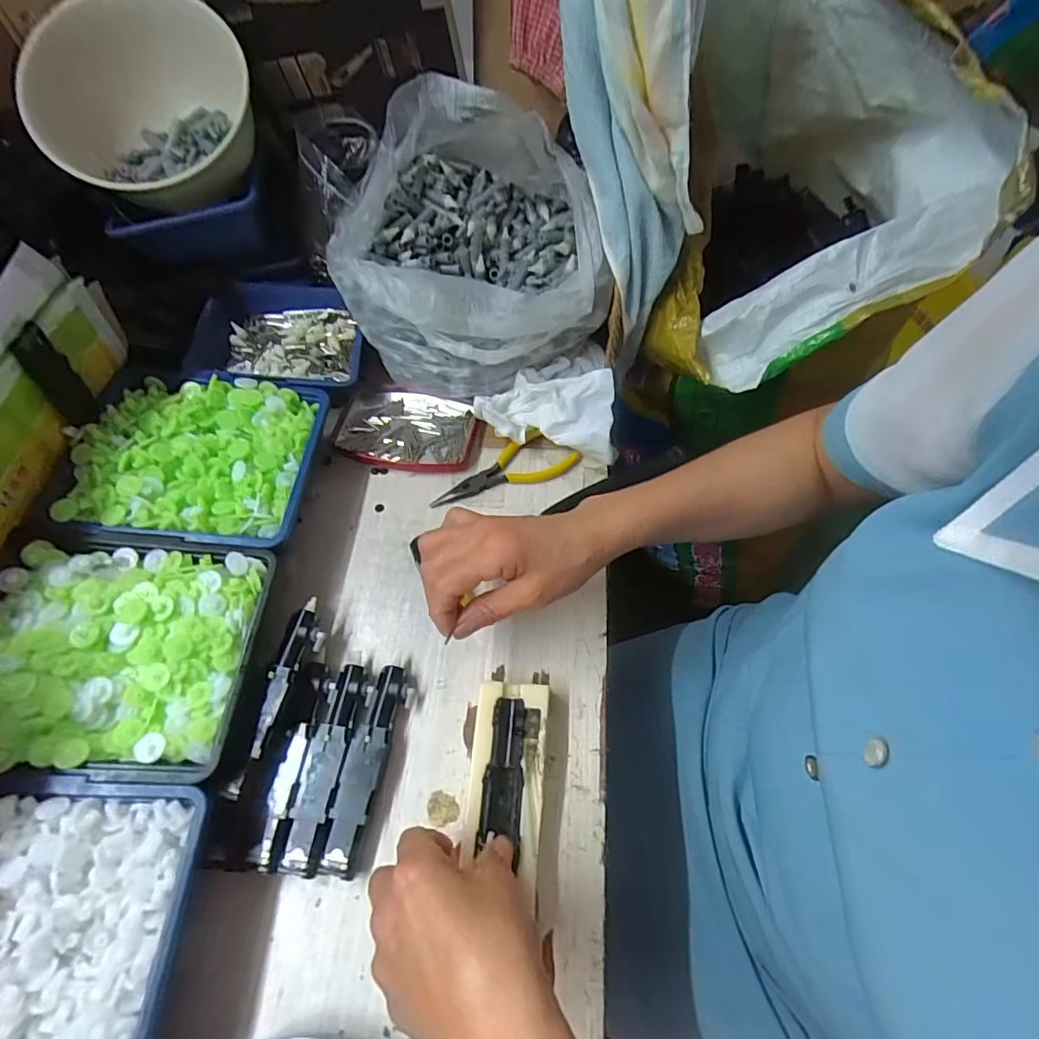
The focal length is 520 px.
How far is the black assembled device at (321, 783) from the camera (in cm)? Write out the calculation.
Edges: (351, 664), (294, 874)
True size ≈ 13.8 cm
Size in the image = sqrt((351 - 294)^2 + (874 - 664)^2) = 218 px
Depth = focal length * true size / size in the image = 520 * 13.8 / 218 = 32.9 cm
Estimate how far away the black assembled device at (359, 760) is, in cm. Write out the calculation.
Edges: (398, 666), (329, 874)
True size ≈ 13.9 cm
Size in the image = sqrt((398 - 329)^2 + (874 - 666)^2) = 219 px
Depth = focal length * true size / size in the image = 520 * 13.9 / 219 = 33.0 cm
